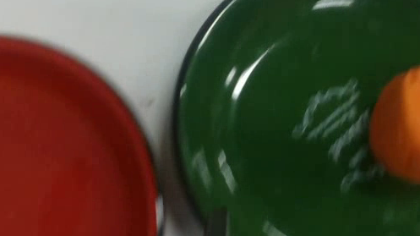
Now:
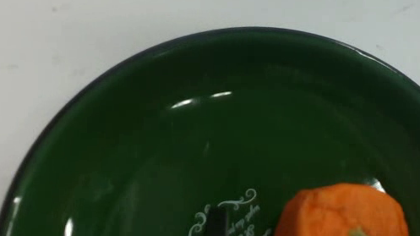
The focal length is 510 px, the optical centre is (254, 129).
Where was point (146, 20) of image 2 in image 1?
out of view
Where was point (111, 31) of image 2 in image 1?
out of view
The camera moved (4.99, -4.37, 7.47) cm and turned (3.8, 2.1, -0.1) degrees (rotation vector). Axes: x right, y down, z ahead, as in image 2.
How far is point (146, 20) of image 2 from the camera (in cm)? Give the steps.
In image 1: out of view, so can't triangulate
Estimated depth: about 29.8 cm
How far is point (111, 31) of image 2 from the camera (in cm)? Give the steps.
In image 1: out of view, so can't triangulate
Estimated depth: about 29.5 cm
